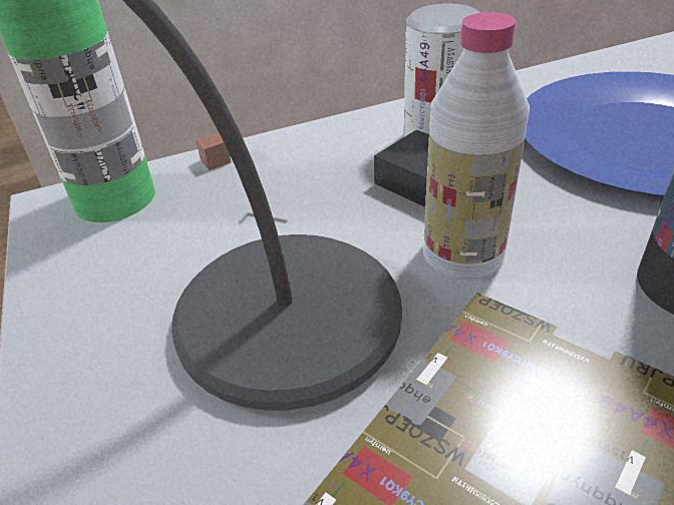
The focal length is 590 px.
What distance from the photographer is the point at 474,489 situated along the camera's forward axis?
0.29 m

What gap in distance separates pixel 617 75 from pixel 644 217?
0.24m

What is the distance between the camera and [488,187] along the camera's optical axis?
0.38m

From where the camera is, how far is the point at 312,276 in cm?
41.9

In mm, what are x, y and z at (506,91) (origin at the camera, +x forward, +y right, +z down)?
(353, 100, -95)

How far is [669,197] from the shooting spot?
0.38 metres

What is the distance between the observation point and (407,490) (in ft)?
0.94

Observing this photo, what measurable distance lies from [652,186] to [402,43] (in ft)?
1.58

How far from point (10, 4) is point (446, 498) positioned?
1.370ft

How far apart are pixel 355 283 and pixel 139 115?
0.50 m

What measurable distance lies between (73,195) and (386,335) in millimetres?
310

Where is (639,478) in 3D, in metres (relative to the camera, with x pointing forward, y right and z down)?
(0.287, 0.144, 0.108)

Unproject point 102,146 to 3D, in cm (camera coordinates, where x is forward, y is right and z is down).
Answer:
(47.3, -19.3, -8.7)

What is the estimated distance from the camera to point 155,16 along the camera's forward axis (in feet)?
0.91

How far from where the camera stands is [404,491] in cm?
28.7

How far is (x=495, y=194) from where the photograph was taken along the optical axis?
38.9cm

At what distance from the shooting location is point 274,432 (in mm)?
343
